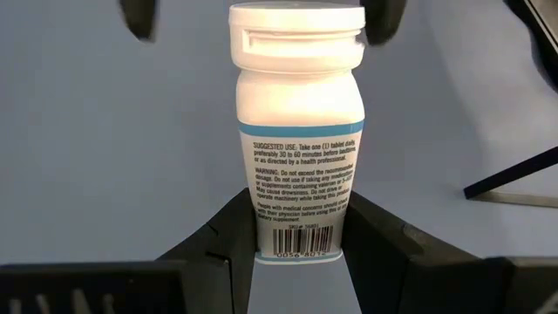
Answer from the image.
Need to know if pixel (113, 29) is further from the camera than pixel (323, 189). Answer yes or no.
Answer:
Yes.
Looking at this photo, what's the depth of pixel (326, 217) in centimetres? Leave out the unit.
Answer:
8.6
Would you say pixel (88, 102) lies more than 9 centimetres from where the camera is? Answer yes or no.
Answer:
Yes.
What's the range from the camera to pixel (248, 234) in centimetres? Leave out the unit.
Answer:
7.1
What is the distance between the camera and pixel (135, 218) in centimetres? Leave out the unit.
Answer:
19.2
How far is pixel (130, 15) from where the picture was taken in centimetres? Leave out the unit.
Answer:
7.5
